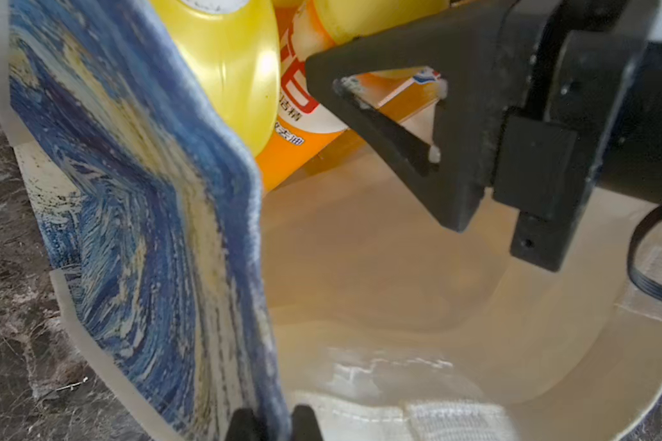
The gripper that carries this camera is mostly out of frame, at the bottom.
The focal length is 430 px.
Prompt: sideways offset the bag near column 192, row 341 vs gripper
Response: left 21 millimeters

Prompt: For this image, determine the depth of the bag.
Response: 118 millimeters

